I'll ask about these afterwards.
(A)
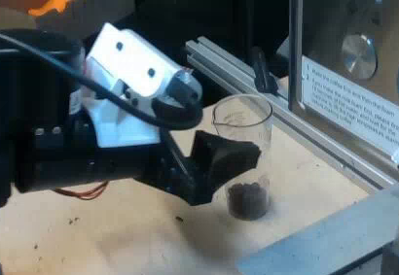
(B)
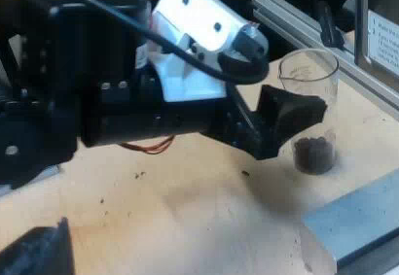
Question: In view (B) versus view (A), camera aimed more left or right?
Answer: left

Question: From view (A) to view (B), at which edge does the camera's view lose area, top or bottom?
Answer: top

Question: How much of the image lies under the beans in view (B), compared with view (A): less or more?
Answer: more

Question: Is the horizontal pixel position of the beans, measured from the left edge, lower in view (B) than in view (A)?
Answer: no

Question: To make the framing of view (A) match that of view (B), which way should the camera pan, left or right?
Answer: left

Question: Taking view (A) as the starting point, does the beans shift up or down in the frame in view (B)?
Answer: up

